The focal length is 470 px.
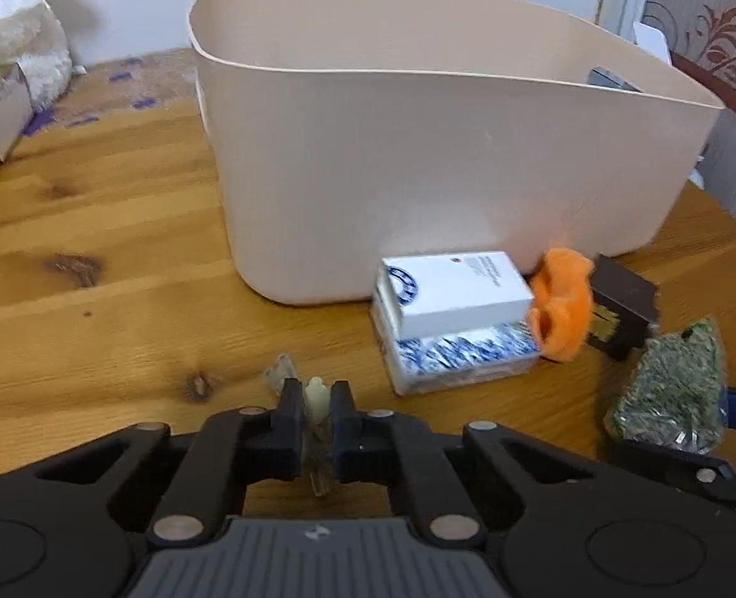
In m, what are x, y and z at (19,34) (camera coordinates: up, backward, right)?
(0.250, -0.301, -0.323)

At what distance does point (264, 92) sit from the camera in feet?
0.439

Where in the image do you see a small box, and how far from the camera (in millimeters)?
[0, 113], 284 millimeters

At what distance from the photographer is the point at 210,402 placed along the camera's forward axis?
0.183 m

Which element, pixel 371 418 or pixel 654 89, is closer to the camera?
pixel 371 418

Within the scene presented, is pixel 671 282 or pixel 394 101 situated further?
pixel 671 282

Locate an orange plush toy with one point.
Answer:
(559,308)

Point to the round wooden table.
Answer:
[33, 277]

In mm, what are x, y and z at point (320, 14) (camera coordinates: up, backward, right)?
(200, -288, -30)

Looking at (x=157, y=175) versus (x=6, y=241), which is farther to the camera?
(x=157, y=175)

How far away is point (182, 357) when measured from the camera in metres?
0.196

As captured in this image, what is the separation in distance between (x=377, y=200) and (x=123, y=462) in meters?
0.129

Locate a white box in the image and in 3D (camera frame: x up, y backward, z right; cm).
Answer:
(455, 289), at (0.4, -19.0, 3.5)

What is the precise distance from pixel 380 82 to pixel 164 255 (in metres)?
0.162

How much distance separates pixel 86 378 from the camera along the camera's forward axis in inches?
7.07

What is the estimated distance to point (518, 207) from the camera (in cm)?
19.8

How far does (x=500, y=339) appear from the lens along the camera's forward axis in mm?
196

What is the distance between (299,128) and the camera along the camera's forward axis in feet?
0.471

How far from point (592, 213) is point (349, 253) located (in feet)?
0.422

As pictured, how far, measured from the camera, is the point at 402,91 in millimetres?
139

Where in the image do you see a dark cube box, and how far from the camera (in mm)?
(622, 311), 206 mm

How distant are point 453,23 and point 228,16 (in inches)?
6.85

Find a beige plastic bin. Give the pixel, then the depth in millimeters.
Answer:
(443, 162), 167 millimeters
